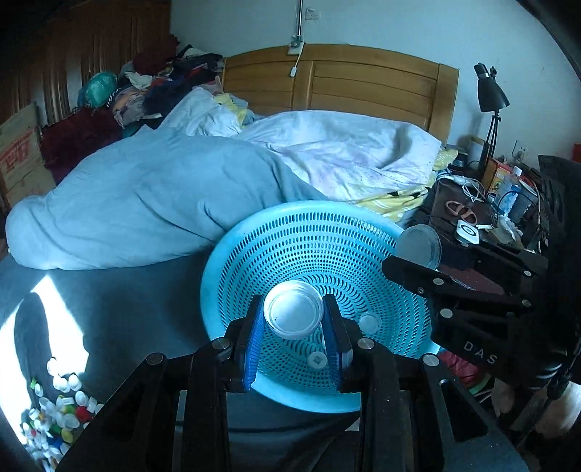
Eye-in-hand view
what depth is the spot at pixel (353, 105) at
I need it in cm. It's 86.8cm away.
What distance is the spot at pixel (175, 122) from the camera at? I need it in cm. Looks like 100.4cm.
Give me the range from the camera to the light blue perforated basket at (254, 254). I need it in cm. The depth is 39.3cm.
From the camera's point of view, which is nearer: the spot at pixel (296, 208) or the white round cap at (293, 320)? The white round cap at (293, 320) is nearer the lens.
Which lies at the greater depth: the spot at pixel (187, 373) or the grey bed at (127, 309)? I think the grey bed at (127, 309).
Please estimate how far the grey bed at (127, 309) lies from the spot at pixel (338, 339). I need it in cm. roughly 46.8cm
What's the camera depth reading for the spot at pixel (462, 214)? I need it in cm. The camera is 45.1cm from the spot at pixel (462, 214).
